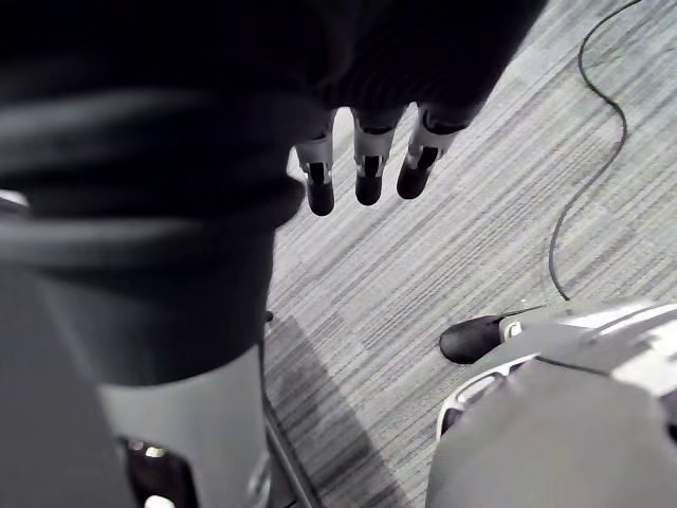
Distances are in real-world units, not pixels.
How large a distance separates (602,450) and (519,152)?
2.185 ft

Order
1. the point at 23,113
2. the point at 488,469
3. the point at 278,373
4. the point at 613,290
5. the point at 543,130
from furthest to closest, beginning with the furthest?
the point at 278,373, the point at 543,130, the point at 613,290, the point at 488,469, the point at 23,113

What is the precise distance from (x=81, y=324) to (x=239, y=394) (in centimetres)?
3.2

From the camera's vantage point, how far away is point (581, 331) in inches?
6.70

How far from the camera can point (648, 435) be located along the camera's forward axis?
89mm

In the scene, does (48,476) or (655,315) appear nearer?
(655,315)

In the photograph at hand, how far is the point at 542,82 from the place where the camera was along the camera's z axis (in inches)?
25.19

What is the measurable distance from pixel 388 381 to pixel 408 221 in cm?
33.5

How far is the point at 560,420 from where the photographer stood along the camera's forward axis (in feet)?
0.37

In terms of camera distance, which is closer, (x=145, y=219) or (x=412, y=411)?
(x=145, y=219)

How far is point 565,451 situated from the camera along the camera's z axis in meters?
0.10

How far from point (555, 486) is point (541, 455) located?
1.4 centimetres

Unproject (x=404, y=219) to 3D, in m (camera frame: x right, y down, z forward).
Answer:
(0.165, -0.100, 0.702)

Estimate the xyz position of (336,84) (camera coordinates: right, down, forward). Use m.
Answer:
(0.002, -0.035, 0.062)

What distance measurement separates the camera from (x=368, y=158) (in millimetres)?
138

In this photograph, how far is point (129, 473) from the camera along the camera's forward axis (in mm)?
62

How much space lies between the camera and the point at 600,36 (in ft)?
2.00

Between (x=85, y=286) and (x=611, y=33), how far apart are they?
3.000 feet

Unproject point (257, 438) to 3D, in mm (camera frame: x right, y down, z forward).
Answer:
(-16, 40, 74)

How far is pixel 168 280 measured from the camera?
2.02 inches

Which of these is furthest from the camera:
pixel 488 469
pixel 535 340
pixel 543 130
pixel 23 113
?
pixel 543 130

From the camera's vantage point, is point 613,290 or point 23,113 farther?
point 613,290
